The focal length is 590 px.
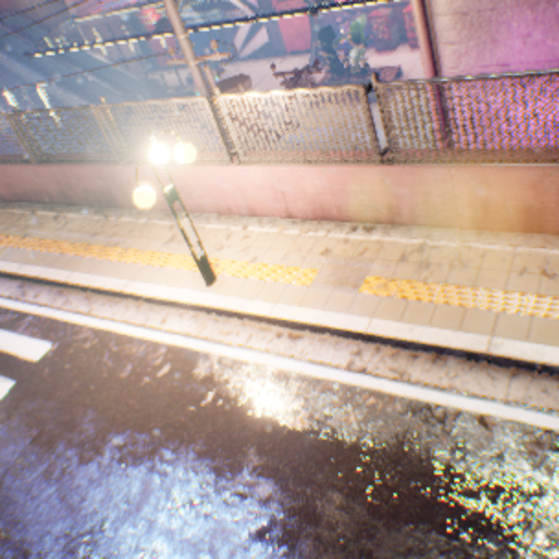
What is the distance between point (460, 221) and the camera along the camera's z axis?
7817mm

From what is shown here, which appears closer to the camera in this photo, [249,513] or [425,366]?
[249,513]

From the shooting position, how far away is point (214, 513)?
627cm

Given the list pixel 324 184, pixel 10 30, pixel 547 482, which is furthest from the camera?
pixel 10 30

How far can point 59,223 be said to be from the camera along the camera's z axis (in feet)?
38.6

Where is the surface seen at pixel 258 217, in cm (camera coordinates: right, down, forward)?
(-34, -108, 963)

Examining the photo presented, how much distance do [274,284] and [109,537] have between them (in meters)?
3.52

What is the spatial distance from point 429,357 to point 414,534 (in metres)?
1.91

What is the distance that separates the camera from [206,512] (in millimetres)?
6305

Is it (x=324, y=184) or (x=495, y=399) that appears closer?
(x=495, y=399)

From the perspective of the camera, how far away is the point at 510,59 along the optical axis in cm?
758

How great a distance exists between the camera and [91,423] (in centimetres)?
768

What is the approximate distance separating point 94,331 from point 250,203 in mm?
3080

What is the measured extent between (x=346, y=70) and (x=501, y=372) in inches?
883

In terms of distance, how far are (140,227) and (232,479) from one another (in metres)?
5.51

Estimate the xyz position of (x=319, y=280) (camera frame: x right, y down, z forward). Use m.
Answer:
(0.54, -0.05, 8.06)

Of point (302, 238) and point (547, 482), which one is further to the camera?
point (302, 238)

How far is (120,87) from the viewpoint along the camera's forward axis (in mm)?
35491

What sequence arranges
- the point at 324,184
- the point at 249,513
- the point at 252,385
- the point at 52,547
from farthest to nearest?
1. the point at 324,184
2. the point at 252,385
3. the point at 52,547
4. the point at 249,513

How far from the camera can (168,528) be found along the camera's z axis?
6304 millimetres

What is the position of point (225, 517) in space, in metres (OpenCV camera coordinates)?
(-0.52, 2.23, 6.20)

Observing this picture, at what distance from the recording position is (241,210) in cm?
974

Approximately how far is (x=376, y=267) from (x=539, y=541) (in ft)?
11.9
